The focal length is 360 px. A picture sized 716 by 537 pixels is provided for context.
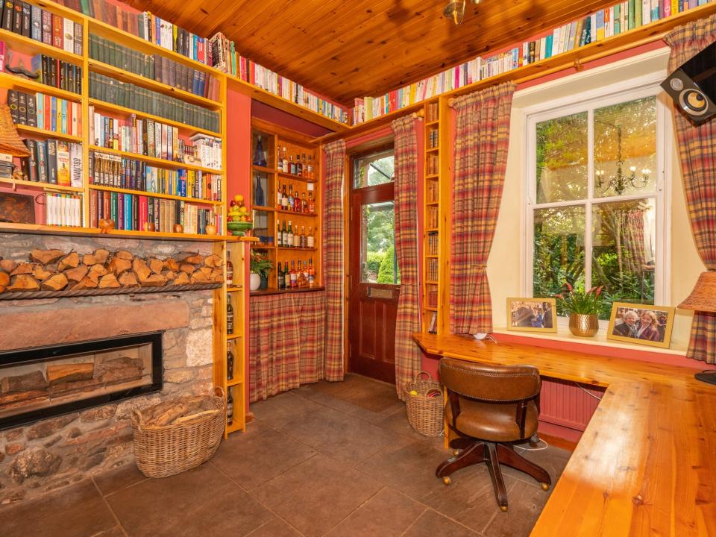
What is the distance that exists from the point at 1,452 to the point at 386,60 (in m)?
3.81

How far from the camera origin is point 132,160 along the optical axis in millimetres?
2332

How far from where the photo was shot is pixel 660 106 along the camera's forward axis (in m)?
2.48

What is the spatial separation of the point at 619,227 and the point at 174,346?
3.37 meters

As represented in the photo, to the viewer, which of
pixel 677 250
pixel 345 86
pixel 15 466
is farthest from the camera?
pixel 345 86

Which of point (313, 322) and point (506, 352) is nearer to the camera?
point (506, 352)

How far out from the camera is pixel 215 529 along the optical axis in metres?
1.79

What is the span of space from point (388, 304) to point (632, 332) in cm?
211

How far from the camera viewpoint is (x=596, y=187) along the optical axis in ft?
9.06

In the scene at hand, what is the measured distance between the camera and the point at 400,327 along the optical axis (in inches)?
136

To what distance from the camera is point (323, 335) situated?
4.06 m

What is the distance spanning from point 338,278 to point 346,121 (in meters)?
1.73

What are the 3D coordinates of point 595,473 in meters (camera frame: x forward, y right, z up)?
(1.10, 0.73, -0.63)

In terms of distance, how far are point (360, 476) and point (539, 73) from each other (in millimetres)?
3124

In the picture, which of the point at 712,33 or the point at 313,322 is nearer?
the point at 712,33

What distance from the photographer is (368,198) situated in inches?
160

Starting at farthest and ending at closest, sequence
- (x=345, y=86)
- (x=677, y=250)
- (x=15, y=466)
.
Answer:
(x=345, y=86) > (x=677, y=250) > (x=15, y=466)

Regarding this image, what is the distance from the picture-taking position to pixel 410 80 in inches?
142

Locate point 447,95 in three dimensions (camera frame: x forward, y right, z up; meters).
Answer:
(3.12, 0.78, 1.51)

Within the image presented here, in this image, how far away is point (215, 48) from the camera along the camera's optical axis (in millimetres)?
2723

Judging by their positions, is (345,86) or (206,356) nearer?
(206,356)

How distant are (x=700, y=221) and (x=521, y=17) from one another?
1837mm

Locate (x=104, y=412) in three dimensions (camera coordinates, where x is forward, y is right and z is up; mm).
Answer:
(2273, -1606, -915)
